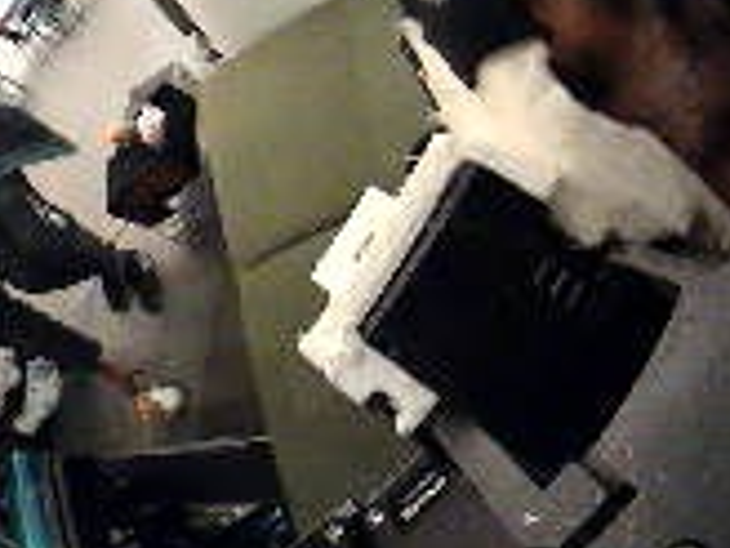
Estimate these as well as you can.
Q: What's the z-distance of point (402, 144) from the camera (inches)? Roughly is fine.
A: Approx. 22 in
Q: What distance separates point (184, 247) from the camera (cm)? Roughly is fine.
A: Approx. 121 cm
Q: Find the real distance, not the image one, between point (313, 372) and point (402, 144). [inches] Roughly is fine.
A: Approx. 15 in
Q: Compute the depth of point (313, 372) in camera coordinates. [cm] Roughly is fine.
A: Approx. 49 cm
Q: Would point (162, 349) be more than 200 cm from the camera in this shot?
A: No
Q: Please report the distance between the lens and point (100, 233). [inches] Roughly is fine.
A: Approx. 53 in
